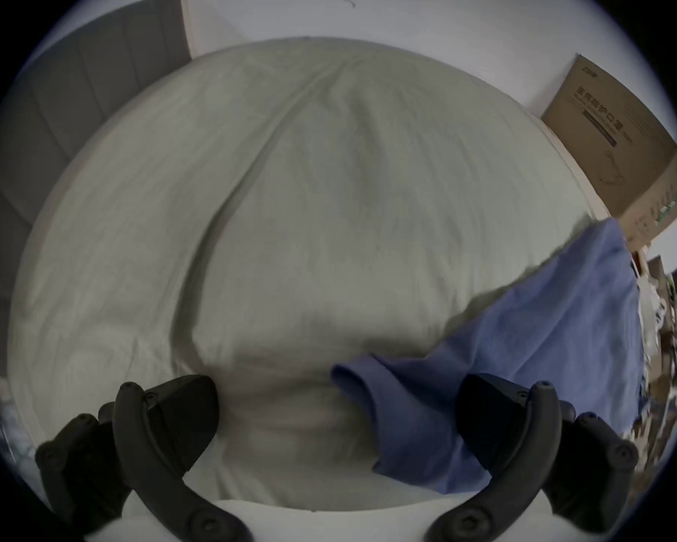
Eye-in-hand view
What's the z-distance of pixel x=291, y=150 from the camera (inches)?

4.3 inches from the camera.

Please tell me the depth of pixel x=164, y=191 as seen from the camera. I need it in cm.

That's 9.6 centimetres.

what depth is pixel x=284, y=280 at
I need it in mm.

Looks like 81 millimetres.

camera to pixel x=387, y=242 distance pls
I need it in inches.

Roughly 3.6 inches from the viewpoint.

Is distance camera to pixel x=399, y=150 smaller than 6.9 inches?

Yes

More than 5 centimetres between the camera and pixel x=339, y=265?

Yes

